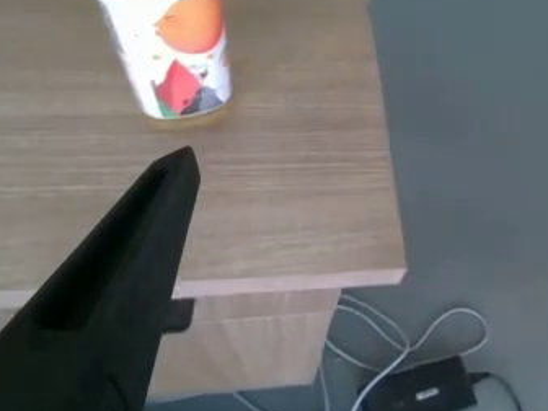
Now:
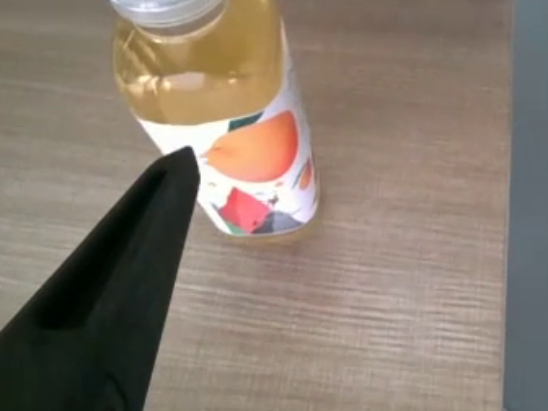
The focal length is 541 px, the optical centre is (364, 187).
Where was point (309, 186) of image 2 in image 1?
[227, 67]
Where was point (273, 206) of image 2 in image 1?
[202, 81]
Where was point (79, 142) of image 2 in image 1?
out of view
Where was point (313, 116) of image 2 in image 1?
hidden
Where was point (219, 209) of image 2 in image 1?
[156, 87]
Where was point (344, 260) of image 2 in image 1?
[261, 130]
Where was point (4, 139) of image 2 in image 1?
out of view
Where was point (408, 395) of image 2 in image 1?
[332, 215]
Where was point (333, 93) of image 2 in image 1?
hidden
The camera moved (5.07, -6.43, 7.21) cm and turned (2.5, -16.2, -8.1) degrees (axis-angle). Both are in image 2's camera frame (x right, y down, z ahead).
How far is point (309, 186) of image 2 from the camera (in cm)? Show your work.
In image 1: (227, 67)
Lens distortion: small
With the camera's turn undone = (227, 67) rotated by (-2.5, 16.2, 8.1) degrees = (399, 88)
Disparity in y = 88 - 186 = -98 px
Pixels from centre = 88 - 187 = -99 px
Depth = (focal length · move down - pixels from centre · move ahead) / disparity = (541 · (-6.43) - (-99) · 7.21) / (-98) = (-3478.63 - (-713.79)) / (-98) = -2764.84 / (-98) = 28.2 cm
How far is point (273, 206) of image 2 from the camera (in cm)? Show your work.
In image 1: (202, 81)
Lens distortion: small
With the camera's turn undone = (202, 81) rotated by (-2.5, 16.2, 8.1) degrees = (374, 99)
Disparity in y = 99 - 206 = -107 px
Pixels from centre = 99 - 187 = -88 px
Depth = (focal length · move down - pixels from centre · move ahead) / disparity = (541 · (-6.43) - (-88) · 7.21) / (-107) = (-3478.63 - (-634.48)) / (-107) = -2844.15 / (-107) = 26.6 cm
